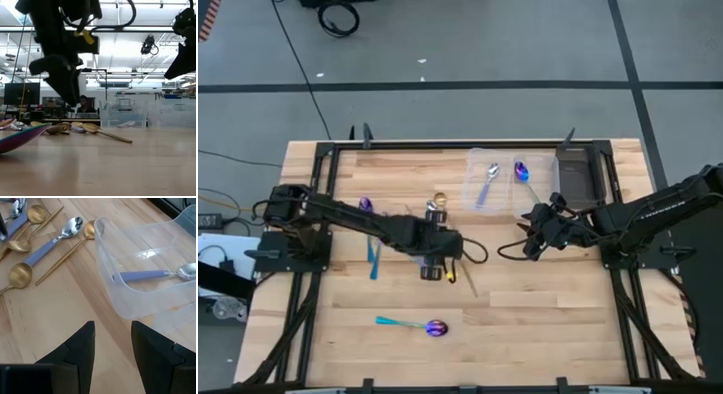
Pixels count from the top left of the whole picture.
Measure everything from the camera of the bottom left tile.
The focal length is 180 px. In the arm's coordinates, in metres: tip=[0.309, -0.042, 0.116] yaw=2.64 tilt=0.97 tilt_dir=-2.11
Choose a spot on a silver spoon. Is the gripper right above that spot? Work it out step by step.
Silver spoon: at (191, 270)
Where the gripper would land: (102, 371)
Gap right in the image ≈ 0.148 m
Gap up in the image ≈ 0.156 m
Image right, in the arm's axes = (cos(yaw), sin(yaw)) = (cos(2.64), sin(2.64)) = (-0.877, 0.481)
Image up, in the arm's axes = (-sin(yaw), cos(yaw)) = (-0.481, -0.877)
Move = gap right × image right + gap up × image up = 0.148 × (-0.877, 0.481) + 0.156 × (-0.481, -0.877) = (-0.205, -0.066) m
New position = tip + move = (0.309, -0.042) + (-0.205, -0.066) = (0.104, -0.108) m
Distance to move = √((-0.205)² + (-0.066)²) = 0.215 m
Lined up (within 0.02 m)? 0.215 ≥ 0.02, so no
